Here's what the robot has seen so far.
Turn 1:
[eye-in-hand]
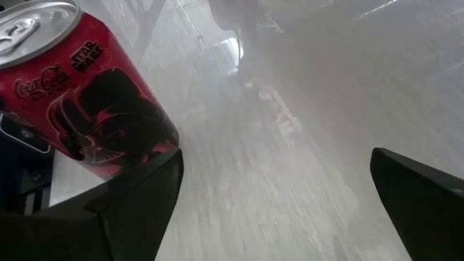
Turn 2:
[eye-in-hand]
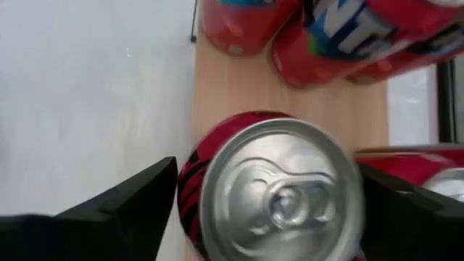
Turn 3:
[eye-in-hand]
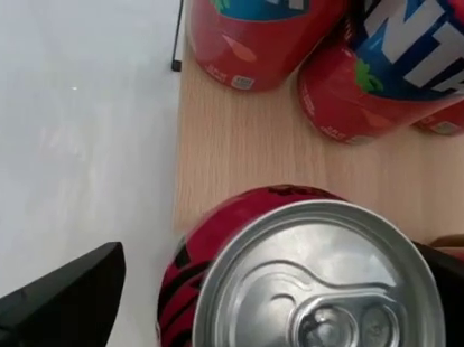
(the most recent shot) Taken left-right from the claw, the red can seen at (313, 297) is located 0.7 centimetres to the right.
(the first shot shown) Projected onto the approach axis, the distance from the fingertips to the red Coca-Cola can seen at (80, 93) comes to 2.1 centimetres.
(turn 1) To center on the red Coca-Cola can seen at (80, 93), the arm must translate left.
